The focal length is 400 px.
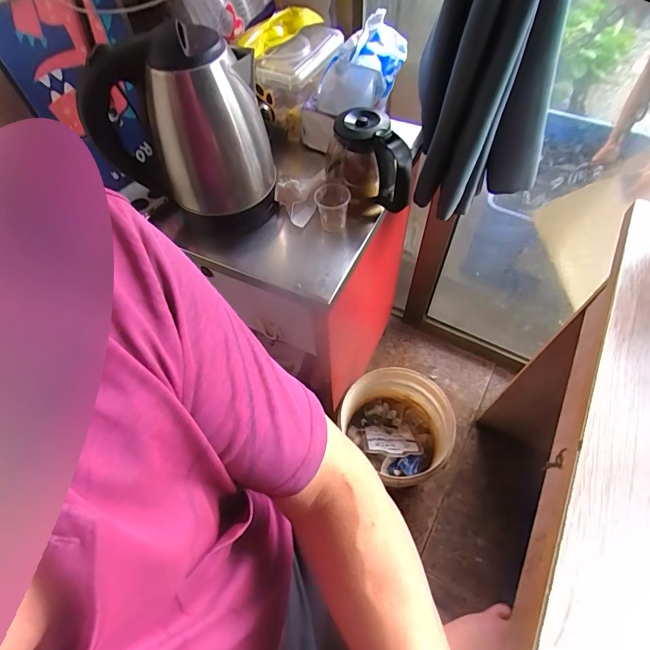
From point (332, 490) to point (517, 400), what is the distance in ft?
2.49

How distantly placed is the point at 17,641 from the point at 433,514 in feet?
3.39

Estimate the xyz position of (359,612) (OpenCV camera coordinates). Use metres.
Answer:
(0.024, 0.198, 0.272)

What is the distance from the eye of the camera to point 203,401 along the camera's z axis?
0.23 m

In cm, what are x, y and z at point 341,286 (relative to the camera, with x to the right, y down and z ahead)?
(2.2, -5.2, 54.0)

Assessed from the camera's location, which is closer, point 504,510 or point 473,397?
point 504,510

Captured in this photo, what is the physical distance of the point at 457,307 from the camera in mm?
1190

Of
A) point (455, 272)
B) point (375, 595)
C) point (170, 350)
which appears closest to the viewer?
point (170, 350)

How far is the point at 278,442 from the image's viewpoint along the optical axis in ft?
0.86

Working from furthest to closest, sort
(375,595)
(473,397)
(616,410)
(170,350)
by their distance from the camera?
(473,397)
(616,410)
(375,595)
(170,350)

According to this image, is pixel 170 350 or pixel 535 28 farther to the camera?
pixel 535 28

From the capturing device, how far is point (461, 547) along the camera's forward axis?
3.253 ft

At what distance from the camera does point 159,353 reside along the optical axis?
198 mm

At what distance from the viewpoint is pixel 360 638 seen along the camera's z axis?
0.27 metres

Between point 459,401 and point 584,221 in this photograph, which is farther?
point 459,401

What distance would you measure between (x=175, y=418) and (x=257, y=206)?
45.1 cm

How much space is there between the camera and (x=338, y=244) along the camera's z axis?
58.8cm

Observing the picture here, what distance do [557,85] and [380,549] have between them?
1.75 metres

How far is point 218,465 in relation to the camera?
24.8 cm

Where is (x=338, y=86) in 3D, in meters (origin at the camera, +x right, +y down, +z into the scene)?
(0.021, -0.368, 0.608)

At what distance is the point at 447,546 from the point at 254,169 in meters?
0.98

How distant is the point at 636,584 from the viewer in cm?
31.0

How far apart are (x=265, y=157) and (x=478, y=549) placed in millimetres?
1014
